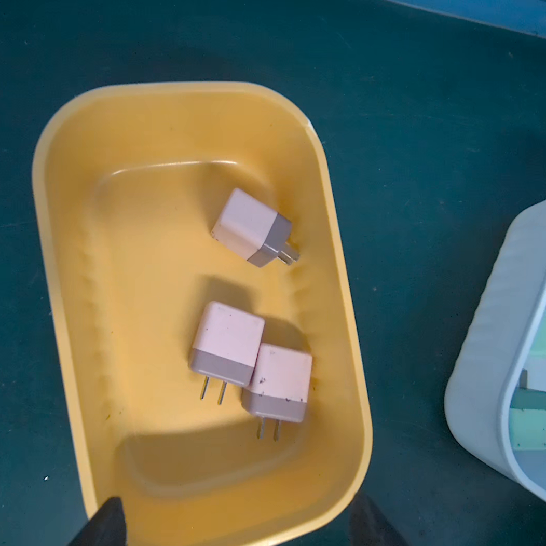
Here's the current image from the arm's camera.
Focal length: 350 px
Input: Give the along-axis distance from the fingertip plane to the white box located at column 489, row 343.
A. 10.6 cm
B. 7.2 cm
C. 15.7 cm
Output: C.
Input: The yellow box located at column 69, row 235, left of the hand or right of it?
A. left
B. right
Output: A.
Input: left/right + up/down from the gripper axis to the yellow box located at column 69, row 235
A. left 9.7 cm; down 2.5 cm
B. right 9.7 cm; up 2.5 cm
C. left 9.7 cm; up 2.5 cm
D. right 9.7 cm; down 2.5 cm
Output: C.
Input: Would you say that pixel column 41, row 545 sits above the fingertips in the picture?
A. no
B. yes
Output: A.
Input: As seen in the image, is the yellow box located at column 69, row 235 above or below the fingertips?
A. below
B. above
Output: B.
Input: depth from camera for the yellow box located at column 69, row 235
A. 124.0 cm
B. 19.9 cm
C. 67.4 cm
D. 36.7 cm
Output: B.
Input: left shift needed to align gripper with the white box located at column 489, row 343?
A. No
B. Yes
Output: A.
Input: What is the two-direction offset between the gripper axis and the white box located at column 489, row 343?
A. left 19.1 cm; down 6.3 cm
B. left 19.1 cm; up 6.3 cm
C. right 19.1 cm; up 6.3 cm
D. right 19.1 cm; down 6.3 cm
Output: D.
